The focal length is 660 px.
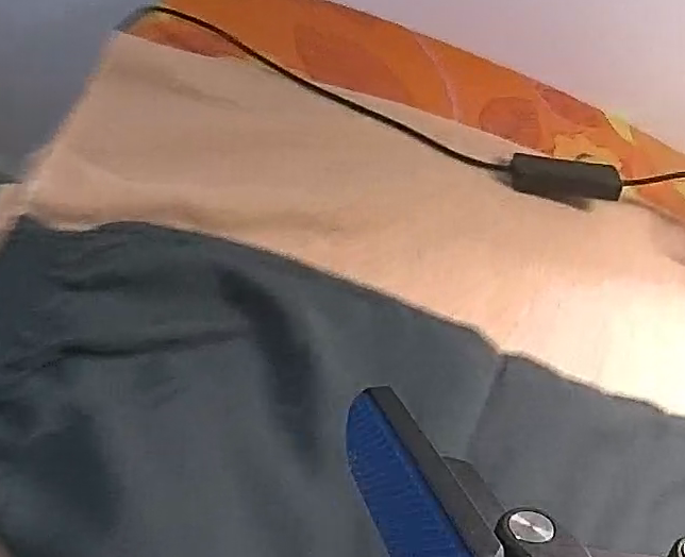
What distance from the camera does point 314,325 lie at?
0.846 feet

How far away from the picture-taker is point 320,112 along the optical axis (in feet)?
1.106

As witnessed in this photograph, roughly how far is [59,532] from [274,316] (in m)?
0.115

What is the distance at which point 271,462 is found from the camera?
22.5 centimetres

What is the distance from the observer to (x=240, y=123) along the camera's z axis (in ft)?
1.028

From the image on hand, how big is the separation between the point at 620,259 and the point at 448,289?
0.128m

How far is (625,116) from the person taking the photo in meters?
0.437

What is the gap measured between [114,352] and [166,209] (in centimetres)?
7.6

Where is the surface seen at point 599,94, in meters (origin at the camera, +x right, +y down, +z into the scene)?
(0.190, -0.122, 0.429)

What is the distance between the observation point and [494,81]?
0.414 metres

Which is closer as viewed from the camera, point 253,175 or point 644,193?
point 253,175

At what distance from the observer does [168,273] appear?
0.802 feet

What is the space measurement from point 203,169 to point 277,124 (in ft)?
0.172

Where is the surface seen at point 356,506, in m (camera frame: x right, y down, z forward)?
(0.009, 0.081, 0.228)

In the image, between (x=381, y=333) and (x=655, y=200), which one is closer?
(x=381, y=333)

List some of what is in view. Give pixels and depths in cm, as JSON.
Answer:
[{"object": "peach sheet", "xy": [364, 193], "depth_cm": 31.4}]

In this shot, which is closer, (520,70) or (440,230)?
(440,230)

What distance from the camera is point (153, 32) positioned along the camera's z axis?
0.337 m
